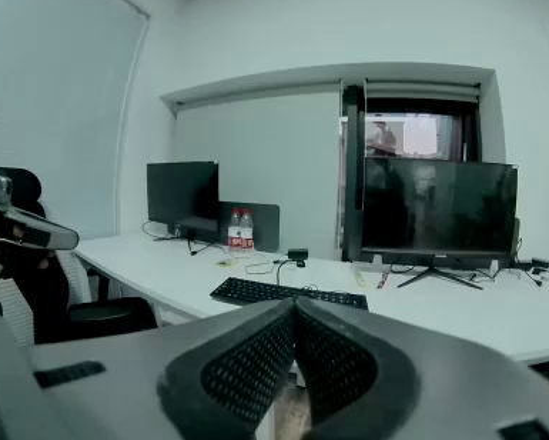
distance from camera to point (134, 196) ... 1371mm
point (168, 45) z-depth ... 1312mm
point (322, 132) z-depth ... 1116mm
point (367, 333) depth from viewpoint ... 75mm
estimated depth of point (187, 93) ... 1346mm
